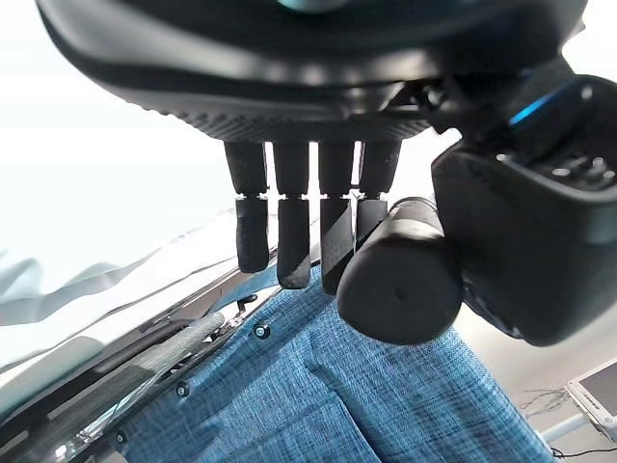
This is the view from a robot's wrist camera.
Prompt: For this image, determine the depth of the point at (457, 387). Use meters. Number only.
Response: 0.213

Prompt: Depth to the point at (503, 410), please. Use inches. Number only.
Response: 8.0

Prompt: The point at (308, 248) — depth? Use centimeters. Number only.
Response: 12.9

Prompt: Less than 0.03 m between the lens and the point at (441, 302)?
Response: No

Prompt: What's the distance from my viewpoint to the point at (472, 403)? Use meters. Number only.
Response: 0.209

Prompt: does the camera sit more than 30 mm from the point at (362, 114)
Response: Yes

